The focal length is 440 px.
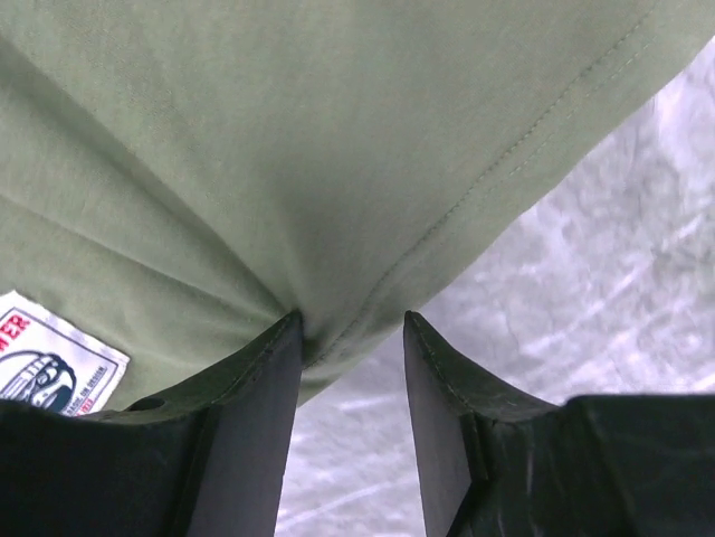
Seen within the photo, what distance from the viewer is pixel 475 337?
0.178m

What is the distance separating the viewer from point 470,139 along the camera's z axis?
0.117m

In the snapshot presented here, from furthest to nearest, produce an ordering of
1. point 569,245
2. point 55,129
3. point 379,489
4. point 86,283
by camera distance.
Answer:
point 379,489
point 569,245
point 86,283
point 55,129

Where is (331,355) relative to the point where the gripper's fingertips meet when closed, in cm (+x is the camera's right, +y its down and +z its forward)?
(-0.7, 1.3, 0.5)

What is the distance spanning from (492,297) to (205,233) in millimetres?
105

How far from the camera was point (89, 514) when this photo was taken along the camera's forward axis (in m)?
0.044

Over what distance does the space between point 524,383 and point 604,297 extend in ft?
0.179

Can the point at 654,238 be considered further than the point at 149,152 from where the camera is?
Yes

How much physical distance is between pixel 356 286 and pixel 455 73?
6.7cm

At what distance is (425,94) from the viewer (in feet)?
0.356

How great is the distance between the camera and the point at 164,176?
11.1 cm

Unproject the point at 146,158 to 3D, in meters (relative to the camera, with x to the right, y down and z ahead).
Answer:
(-0.054, -0.026, 0.107)

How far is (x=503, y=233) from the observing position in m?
0.149

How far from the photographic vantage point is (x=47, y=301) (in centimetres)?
12.5

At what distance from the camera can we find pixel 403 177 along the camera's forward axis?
12.0 cm

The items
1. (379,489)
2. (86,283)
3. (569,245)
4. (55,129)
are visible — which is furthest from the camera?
(379,489)

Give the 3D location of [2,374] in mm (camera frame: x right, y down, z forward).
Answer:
(-111, 33, 132)

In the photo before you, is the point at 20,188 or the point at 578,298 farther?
the point at 578,298

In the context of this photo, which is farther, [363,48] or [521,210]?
[521,210]

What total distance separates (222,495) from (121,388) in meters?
0.099

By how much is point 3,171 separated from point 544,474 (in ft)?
0.411

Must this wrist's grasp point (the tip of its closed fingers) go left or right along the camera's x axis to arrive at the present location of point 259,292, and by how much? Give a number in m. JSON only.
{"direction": "left", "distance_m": 0.028}

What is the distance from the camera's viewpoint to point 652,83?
4.58 inches

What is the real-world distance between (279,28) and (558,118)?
0.074m

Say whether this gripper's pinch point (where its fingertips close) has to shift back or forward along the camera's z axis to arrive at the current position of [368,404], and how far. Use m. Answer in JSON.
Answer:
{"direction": "forward", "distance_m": 0.040}

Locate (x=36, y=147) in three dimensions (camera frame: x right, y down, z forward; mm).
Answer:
(-77, -28, 101)

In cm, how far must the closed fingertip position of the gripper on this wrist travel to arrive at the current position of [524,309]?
7.3
